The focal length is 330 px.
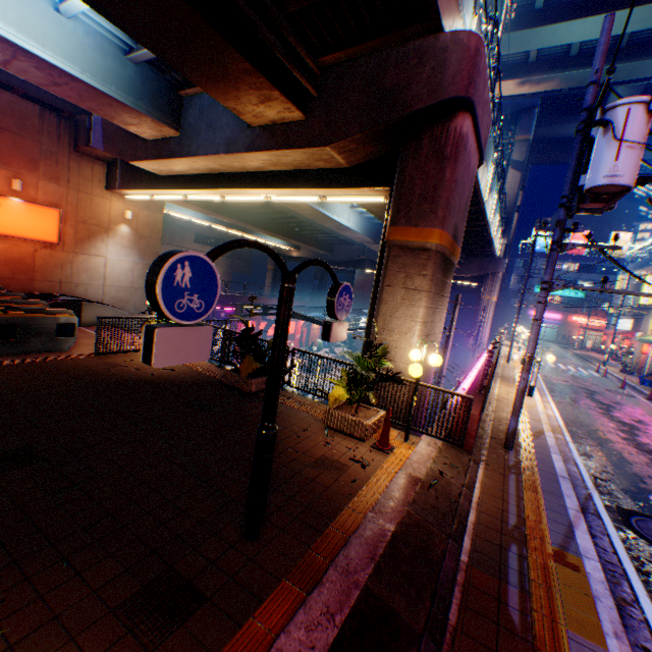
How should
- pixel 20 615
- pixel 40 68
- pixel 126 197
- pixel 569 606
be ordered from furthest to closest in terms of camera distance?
pixel 126 197, pixel 40 68, pixel 569 606, pixel 20 615

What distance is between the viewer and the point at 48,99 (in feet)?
46.8

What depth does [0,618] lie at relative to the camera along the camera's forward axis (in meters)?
2.69

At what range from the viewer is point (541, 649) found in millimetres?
3328

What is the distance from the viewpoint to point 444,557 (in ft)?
14.0

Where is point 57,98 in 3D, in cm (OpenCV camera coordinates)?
(-1195, -1013, 1451)

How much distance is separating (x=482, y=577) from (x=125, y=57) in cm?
1489

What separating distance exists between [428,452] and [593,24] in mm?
31132

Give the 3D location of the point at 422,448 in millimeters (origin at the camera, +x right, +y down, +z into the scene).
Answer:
(2043, 2605, 6918)

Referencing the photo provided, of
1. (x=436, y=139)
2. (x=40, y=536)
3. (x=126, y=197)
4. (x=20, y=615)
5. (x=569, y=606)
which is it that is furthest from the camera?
(x=126, y=197)

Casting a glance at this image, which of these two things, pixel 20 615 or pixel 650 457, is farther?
pixel 650 457

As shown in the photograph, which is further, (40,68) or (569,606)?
(40,68)

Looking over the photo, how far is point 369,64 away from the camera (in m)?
8.15

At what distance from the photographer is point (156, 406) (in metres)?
7.03

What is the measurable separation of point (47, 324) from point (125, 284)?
10.2 m

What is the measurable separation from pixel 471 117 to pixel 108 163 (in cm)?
1719

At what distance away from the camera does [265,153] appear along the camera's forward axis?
32.6 feet

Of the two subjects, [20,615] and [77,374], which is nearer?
[20,615]

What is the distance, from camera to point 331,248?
44312 millimetres

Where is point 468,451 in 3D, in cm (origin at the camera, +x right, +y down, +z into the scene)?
(324, 286, 742)

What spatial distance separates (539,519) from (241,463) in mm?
5112

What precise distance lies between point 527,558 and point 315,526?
3028 millimetres

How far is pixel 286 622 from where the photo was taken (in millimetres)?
3004
